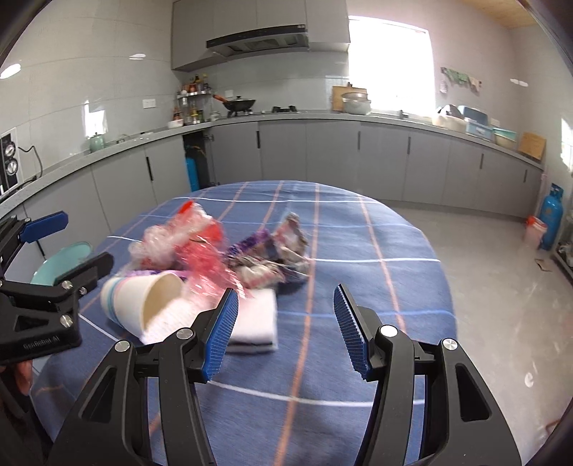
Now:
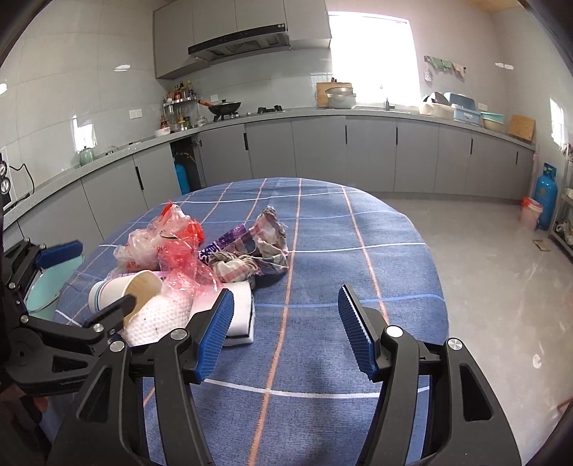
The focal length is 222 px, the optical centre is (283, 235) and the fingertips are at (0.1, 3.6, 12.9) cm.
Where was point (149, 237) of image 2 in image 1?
[167, 234]
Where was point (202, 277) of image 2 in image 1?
[226, 282]
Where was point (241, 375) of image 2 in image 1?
[266, 382]
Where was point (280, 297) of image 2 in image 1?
[302, 305]
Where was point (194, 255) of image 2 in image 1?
[218, 259]
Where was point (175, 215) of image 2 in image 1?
[196, 214]
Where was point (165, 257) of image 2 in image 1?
[187, 258]
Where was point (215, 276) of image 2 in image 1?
[238, 281]
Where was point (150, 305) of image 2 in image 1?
[172, 309]
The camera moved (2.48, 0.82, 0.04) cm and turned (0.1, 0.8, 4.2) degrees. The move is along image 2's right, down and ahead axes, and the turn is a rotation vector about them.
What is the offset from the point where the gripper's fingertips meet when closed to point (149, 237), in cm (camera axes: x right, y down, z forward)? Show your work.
Match in image 1: (167, 234)
Lens distortion: too large to triangulate
Estimated depth ≈ 24.5 cm
Right of the camera ≈ -16.9 cm
Down from the camera ≈ 0.2 cm
From the fingertips = (right, down, depth) − fingertips = (-16.9, 0.2, 24.5) − (0.1, 3.6, 12.9) = (-17.0, -3.4, 11.6) cm
Between the fingers? no
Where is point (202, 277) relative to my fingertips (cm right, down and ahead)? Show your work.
Match in image 1: (226, 282)
Lens distortion: too large to triangulate
Estimated depth ≈ 19.9 cm
Right of the camera ≈ -7.7 cm
Down from the camera ≈ 4.0 cm
From the fingertips = (right, down, depth) − fingertips = (-7.7, 4.0, 19.9) − (0.1, 3.6, 12.9) = (-7.8, 0.4, 7.0) cm
Between the fingers? no
